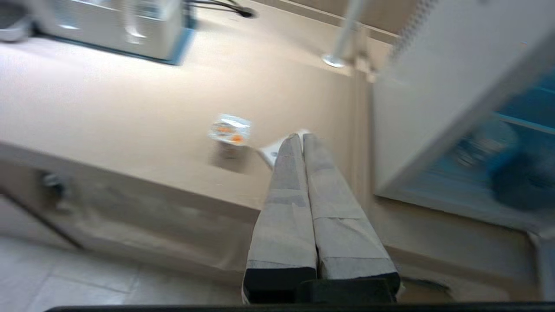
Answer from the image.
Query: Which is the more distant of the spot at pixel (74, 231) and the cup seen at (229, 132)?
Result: The more distant is the spot at pixel (74, 231).
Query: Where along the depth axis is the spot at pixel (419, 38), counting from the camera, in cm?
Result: Close to 51.1cm.
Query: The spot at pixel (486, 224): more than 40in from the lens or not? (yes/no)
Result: No.
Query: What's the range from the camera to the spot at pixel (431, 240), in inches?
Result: It's about 21.3in away.
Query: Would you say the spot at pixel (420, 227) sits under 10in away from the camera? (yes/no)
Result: No.
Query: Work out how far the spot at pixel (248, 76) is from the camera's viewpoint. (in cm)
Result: The depth is 68.9cm.
